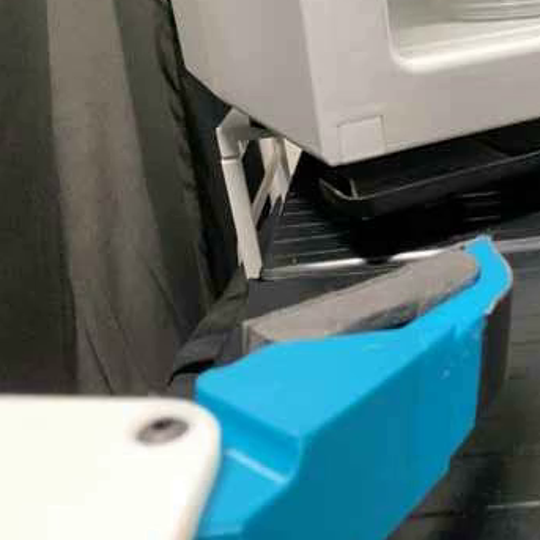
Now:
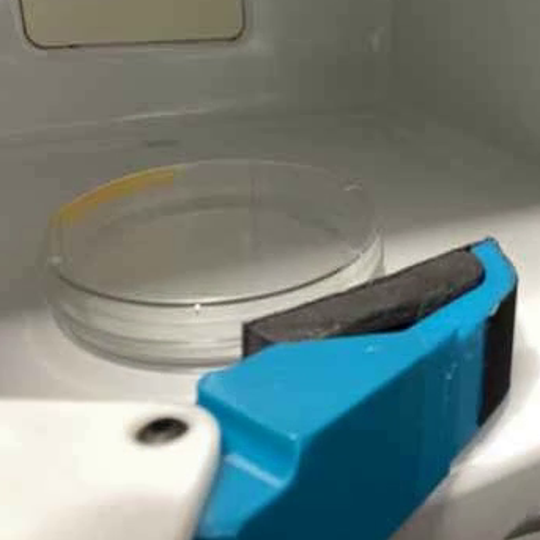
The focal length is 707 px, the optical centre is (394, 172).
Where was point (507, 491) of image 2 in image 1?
out of view
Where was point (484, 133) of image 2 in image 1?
out of view
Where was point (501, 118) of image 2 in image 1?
out of view
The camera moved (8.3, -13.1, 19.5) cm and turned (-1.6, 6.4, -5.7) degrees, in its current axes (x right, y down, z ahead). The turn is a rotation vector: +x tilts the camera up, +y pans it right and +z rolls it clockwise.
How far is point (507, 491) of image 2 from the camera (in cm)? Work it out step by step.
Match in image 1: out of view, so can't triangulate
Depth by eye ≈ 15.0 cm
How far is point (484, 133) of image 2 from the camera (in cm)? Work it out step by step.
Match in image 1: out of view, so can't triangulate
Depth by eye ≈ 33.6 cm
